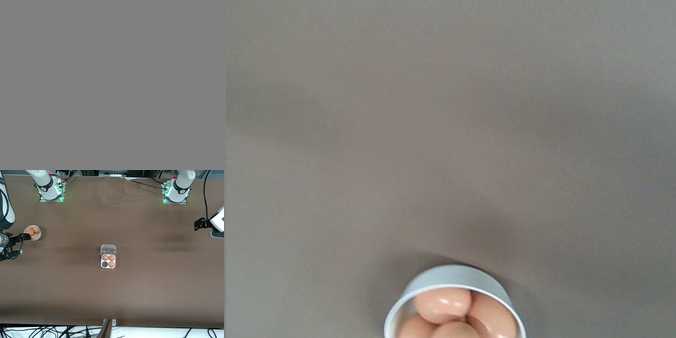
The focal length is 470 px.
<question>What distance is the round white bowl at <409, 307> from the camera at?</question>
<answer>The camera is 40.3 cm from the round white bowl at <409, 307>.</answer>
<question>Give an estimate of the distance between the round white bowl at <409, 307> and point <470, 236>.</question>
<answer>That's roughly 8.4 cm.</answer>
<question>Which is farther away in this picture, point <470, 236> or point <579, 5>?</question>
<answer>It would be point <470, 236>.</answer>
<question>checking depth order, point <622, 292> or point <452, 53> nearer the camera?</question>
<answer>Looks like point <452, 53>.</answer>
